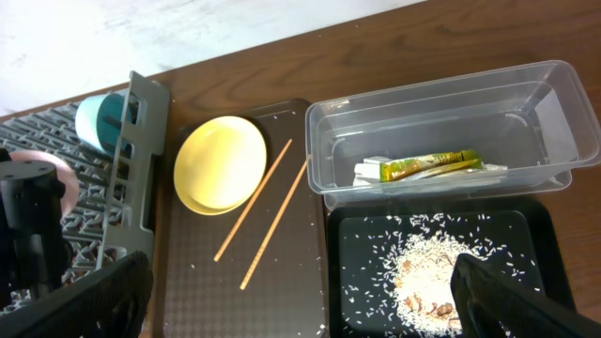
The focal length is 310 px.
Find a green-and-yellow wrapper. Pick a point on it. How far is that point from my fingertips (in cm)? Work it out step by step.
Where the fingertips would meet: pixel (296, 279), depth ≈ 9.5 cm
Green-and-yellow wrapper: pixel (397, 169), depth ≈ 42.7 cm
Ahead = object depth − fingertip depth = 42.7 − 9.5 = 33.2 cm
Right of the fingertips ≈ 14.0 cm
Down from the fingertips ≈ -3.2 cm
Total distance = √(ahead² + right² + down²) = √(33.2² + 14.0² + (-3.2)²) = 36.2 cm
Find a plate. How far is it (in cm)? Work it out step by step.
Pixel: (222, 156)
Edges: (183, 202), (256, 129)
Size in the image = √((256 − 183)² + (202 − 129)²) = 103 px
Actual size ≈ 18.7 cm
Depth = focal length × actual size ÷ size in the image = 310 × 18.7 ÷ 103 = 56.3 cm
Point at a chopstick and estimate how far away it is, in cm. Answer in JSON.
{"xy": [276, 162], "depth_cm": 52.8}
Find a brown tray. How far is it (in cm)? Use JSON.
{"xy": [274, 310], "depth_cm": 44.8}
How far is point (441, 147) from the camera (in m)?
0.445
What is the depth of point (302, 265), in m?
0.458
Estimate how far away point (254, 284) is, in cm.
47.1
